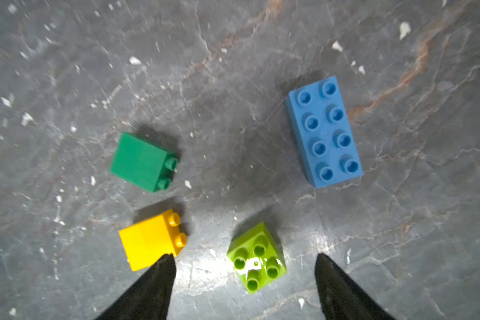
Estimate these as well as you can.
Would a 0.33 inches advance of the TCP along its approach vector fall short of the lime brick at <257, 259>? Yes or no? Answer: yes
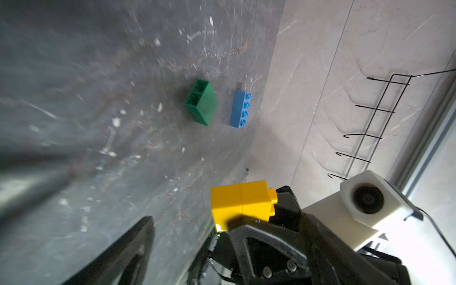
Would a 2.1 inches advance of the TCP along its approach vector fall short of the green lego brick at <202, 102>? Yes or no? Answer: yes
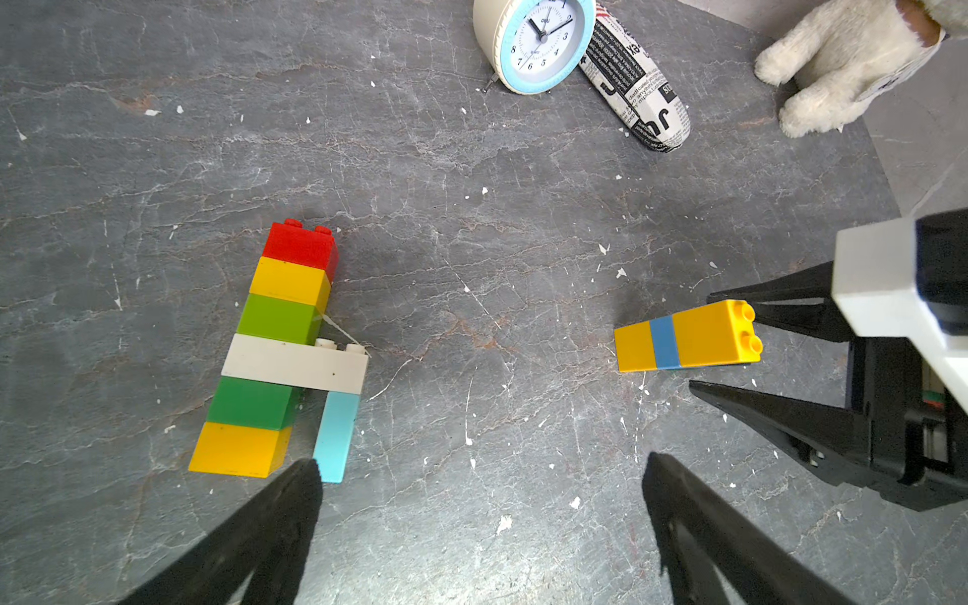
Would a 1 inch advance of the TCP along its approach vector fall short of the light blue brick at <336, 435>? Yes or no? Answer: yes
